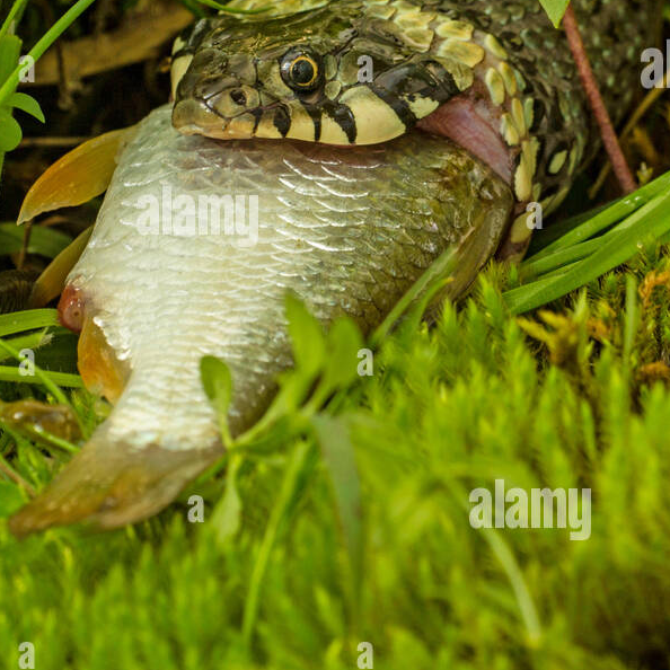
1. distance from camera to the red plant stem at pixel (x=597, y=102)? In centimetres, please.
about 19.8 cm
